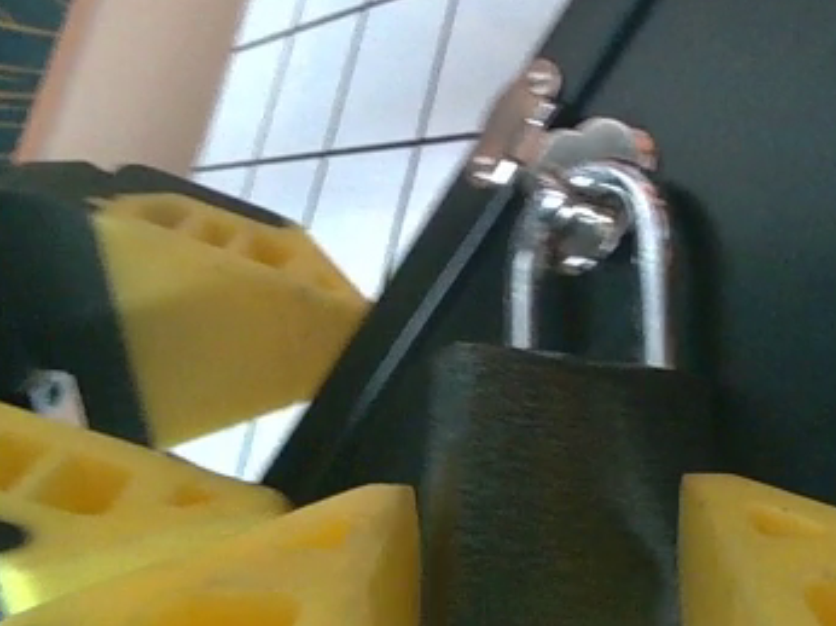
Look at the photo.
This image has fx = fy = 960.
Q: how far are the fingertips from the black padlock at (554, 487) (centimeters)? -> The fingertips are 0.5 centimeters from the black padlock at (554, 487).
